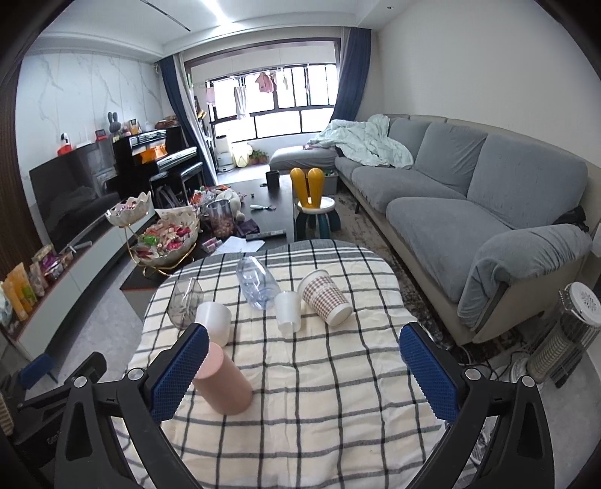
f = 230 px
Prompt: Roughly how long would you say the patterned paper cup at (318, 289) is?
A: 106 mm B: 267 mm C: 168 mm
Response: A

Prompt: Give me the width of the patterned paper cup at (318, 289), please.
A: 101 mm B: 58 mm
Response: B

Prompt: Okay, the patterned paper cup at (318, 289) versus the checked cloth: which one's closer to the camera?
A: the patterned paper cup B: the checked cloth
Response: B

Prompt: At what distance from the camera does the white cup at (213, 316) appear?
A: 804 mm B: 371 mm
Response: B

